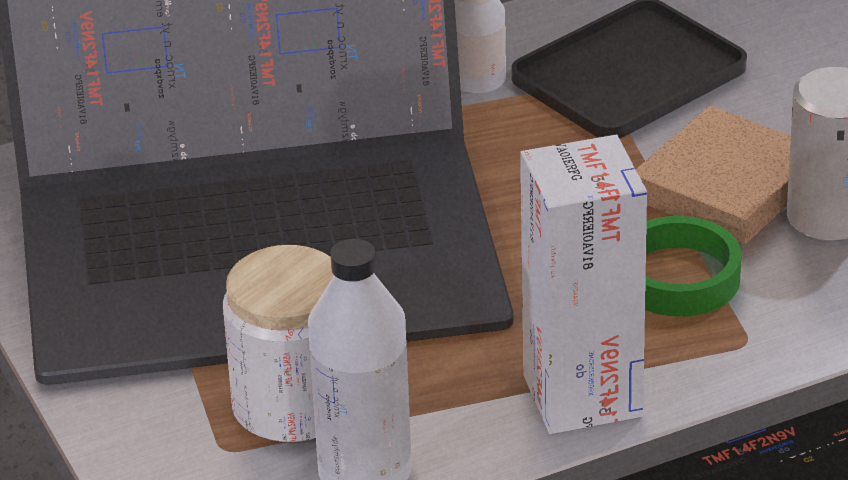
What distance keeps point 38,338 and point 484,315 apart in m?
0.33

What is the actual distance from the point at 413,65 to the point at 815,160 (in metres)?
0.34

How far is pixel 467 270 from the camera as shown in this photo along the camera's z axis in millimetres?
2267

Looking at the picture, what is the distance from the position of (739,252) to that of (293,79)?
38.3 cm

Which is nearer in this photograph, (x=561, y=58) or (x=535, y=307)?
(x=535, y=307)

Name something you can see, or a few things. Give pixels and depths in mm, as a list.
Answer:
- laptop (234, 167): 2383 mm
- tray (628, 68): 2494 mm

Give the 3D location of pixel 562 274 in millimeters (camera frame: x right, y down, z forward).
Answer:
(94, 24, 2048)

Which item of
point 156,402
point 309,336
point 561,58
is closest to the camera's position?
point 309,336

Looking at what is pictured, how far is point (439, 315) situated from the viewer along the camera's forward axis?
2.23 metres

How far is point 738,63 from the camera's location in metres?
2.48

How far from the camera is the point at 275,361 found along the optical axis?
6.832ft

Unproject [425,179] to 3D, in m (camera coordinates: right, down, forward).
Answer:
(0.001, -0.048, 2.362)

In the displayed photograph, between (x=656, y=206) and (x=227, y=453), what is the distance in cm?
42.3

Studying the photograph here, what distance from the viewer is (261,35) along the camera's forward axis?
2351 mm

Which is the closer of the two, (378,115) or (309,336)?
(309,336)

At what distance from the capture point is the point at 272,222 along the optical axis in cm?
232.2

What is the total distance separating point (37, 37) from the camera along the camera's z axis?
2.33 meters

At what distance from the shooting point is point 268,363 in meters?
2.08
